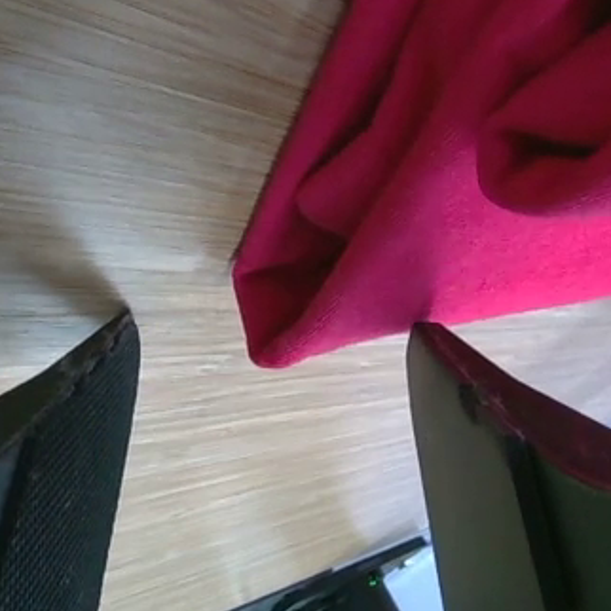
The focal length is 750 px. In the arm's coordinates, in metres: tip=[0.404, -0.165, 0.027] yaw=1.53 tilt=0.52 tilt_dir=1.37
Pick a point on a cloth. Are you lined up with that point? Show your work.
Cloth: at (606, 71)
Going straight down, the gripper lands at: (277, 326)
Error right in the image ≈ 0.033 m
Error up in the image ≈ 0.071 m
Image right, in the arm's axes = (cos(yaw), sin(yaw)) = (cos(1.53), sin(1.53)) = (0.041, 0.999)
Image up, in the arm's axes = (-sin(yaw), cos(yaw)) = (-0.999, 0.041)
Move = error right × image right + error up × image up = 0.033 × (0.041, 0.999) + 0.071 × (-0.999, 0.041) = (-0.070, 0.036) m
New position = tip + move = (0.404, -0.165) + (-0.070, 0.036) = (0.334, -0.129) m
Distance to move = √((-0.070)² + 0.036²) = 0.079 m
Lined up (within 0.02 m)? 0.079 ≥ 0.02, so no
